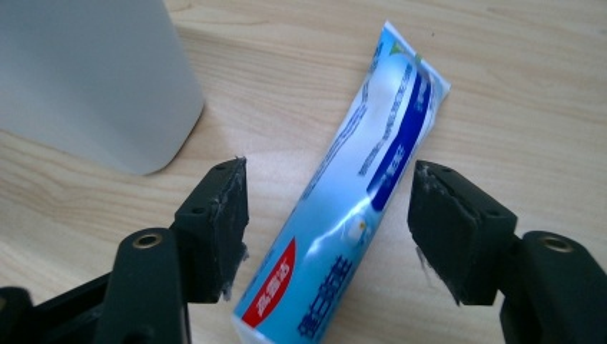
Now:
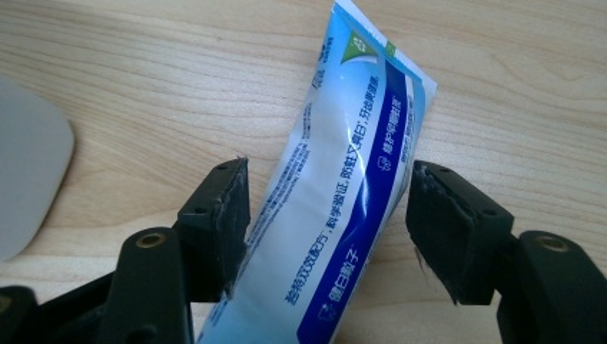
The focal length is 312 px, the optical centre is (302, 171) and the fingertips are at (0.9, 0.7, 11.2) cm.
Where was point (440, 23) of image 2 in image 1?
[450, 51]
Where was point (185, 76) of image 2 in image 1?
[277, 73]
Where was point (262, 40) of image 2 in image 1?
[330, 56]
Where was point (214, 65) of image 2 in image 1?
[296, 68]
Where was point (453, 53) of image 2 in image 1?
[460, 68]
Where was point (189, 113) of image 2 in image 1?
[280, 95]
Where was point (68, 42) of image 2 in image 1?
[201, 52]
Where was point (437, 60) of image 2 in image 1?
[449, 72]
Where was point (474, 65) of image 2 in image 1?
[475, 75]
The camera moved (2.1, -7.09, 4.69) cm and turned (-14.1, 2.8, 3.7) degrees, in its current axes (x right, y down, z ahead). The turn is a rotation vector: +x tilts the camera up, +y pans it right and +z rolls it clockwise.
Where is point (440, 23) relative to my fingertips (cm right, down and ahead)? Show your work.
Same point in image 1: (450, 51)
Lens distortion: small
With the camera's turn undone = (450, 51) rotated by (14.1, -2.8, -3.7) degrees = (440, -55)
Shift in y = -55 - 23 = -78 px
Pixels from centre = -55 - 171 = -226 px
Depth = (focal length · move down - pixels from centre · move ahead) / shift = (312 · (-7.09) - (-226) · 4.69) / (-78) = (-2212.08 - (-1059.94)) / (-78) = -1152.14 / (-78) = 14.8 cm
Right of the camera = (x - centre x) · depth / focal length = (440 - 302) · 14.8 / 312 = 6.5 cm
Down from the camera = (y - centre y) · depth / focal length = (23 - 171) · 14.8 / 312 = -7.0 cm
Offset = (right, down, depth) - fingertips = (6.5, -7.0, 14.8) - (0.9, 0.7, 11.2) = (5.6, -7.7, 3.6) cm
If I closed now, would that point be between the fingertips? no
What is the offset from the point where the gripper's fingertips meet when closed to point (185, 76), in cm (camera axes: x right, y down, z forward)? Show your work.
Same point in image 1: (277, 73)
Lens distortion: small
With the camera's turn undone = (277, 73) rotated by (14.1, -2.8, -3.7) degrees = (248, -19)
Shift in y = -19 - 76 = -95 px
Pixels from centre = -19 - 171 = -190 px
Depth = (focal length · move down - pixels from centre · move ahead) / shift = (312 · (-7.09) - (-190) · 4.69) / (-95) = (-2212.08 - (-891.1)) / (-95) = -1320.98 / (-95) = 13.9 cm
Right of the camera = (x - centre x) · depth / focal length = (185 - 302) · 13.9 / 312 = -5.2 cm
Down from the camera = (y - centre y) · depth / focal length = (76 - 171) · 13.9 / 312 = -4.2 cm
Offset = (right, down, depth) - fingertips = (-5.2, -4.2, 13.9) - (0.9, 0.7, 11.2) = (-6.1, -4.9, 2.7) cm
If I closed now, would that point be between the fingertips? no
